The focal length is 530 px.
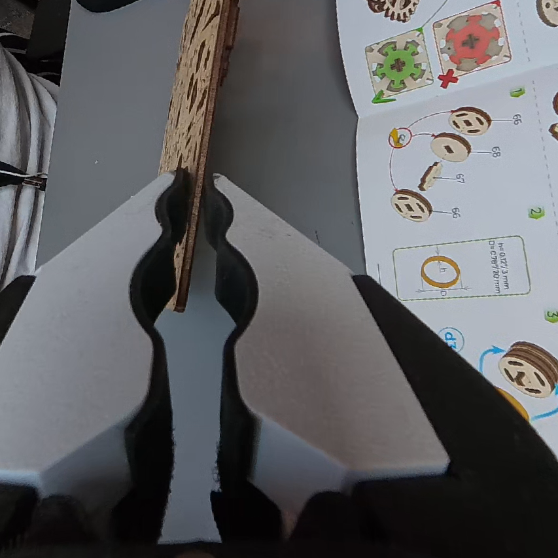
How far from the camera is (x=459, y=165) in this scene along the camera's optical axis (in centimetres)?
22.2

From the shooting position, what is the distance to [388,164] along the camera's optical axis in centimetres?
23.6

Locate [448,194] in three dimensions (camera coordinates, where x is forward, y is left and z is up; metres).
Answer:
(0.223, -0.067, 0.036)

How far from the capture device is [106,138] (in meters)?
0.339

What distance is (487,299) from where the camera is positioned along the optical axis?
21.4 cm

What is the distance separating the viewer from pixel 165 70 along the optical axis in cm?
31.9

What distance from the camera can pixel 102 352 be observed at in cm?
7.9

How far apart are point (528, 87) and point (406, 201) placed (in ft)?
0.204

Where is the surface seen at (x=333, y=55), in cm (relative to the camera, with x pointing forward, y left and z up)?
(26.0, -2.6, 11.4)

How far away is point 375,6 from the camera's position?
23.3 cm

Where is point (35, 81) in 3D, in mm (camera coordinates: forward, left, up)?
(432, 220, 180)

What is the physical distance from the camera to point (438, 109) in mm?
229

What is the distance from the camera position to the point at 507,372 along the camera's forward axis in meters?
0.209
